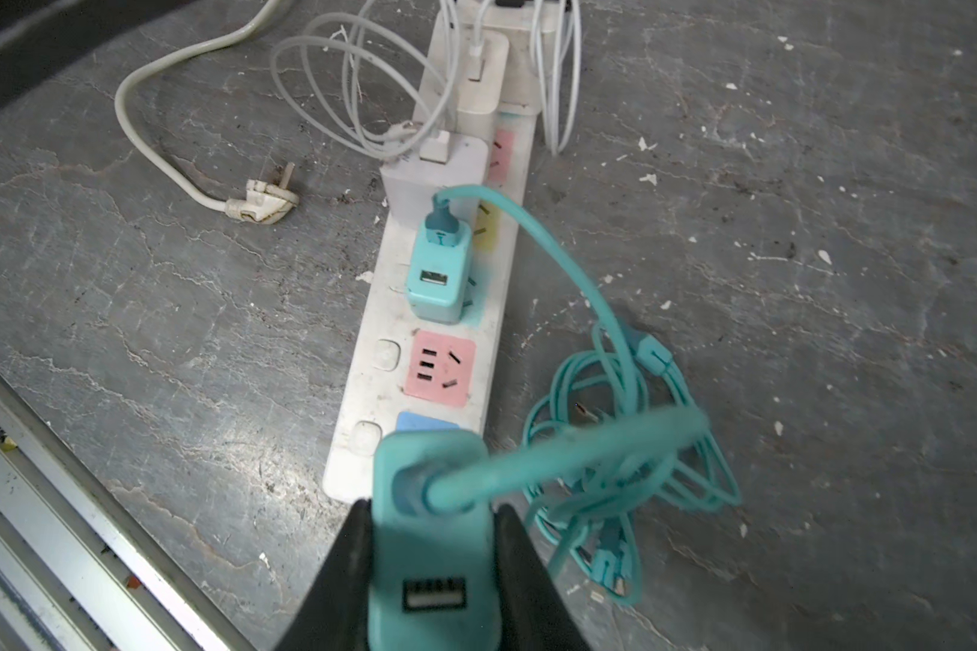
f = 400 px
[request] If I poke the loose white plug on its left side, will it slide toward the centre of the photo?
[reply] Yes.
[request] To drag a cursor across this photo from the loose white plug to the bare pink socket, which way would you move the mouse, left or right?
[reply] Right.
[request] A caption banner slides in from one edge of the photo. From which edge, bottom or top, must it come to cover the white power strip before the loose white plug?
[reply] Bottom.
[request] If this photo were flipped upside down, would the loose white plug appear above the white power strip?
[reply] No.
